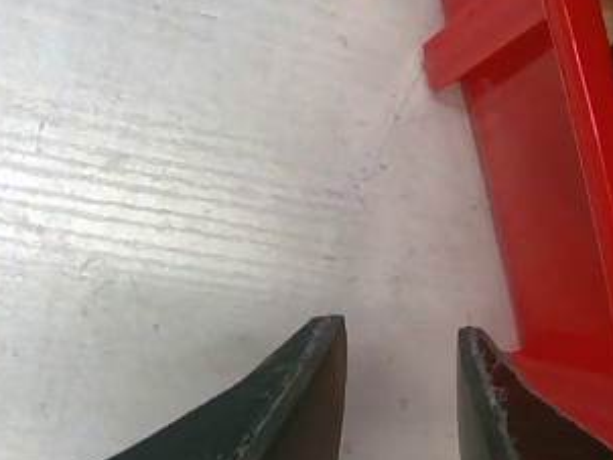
> What's the depth to the spot at (195, 73)?
22 centimetres
> Q: distance between the spot at (441, 27) and the spot at (195, 73)?
7 centimetres
> What distance separates the spot at (362, 294) from the camera?
22 centimetres
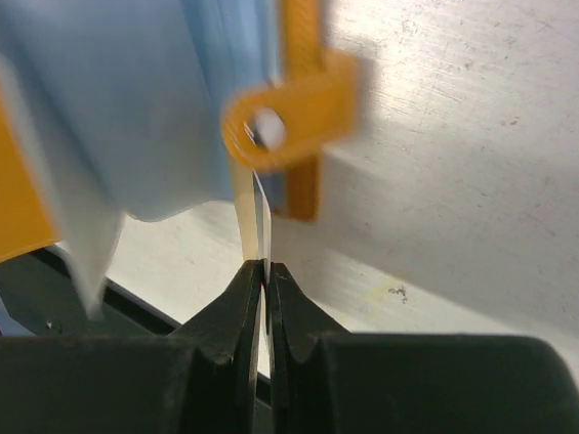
> What's the depth to the spot at (394, 228)?
14 centimetres
> Q: distance between the spot at (204, 283) and the spot at (55, 354)?
19 centimetres
> What distance separates the spot at (319, 50) from the camera?
12 centimetres
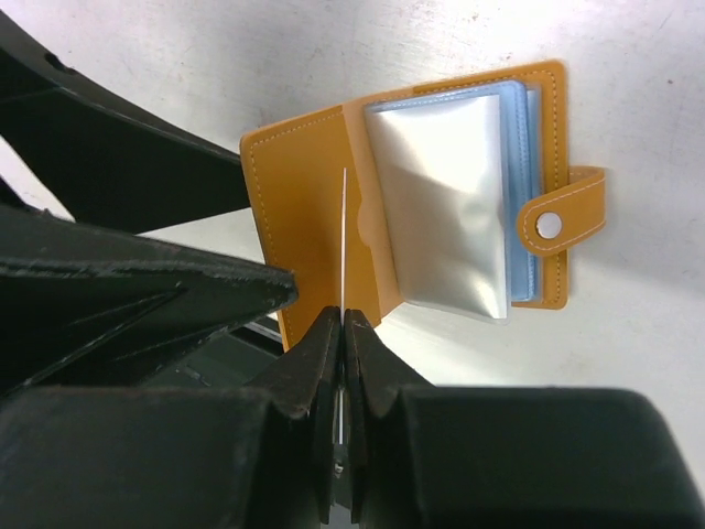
> What's the depth to the spot at (578, 229)?
16 centimetres
> Q: distance between the spot at (415, 331) and the spot at (448, 164)?
10 centimetres
> What distance separates the spot at (368, 278) from the camera?
19 centimetres
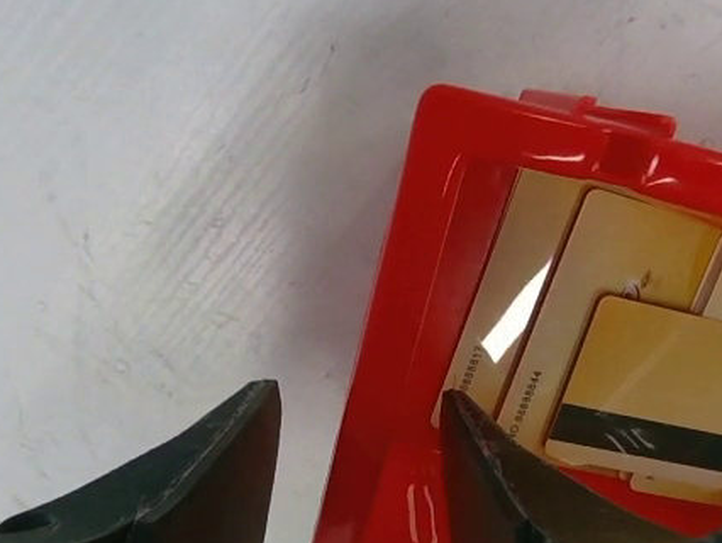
> What's the depth to the spot at (631, 403)?
20 centimetres
> Q: distance between the spot at (453, 331) and the spot at (22, 134)?
13 centimetres
> What distance separates the spot at (166, 302) from the camera?
20 centimetres
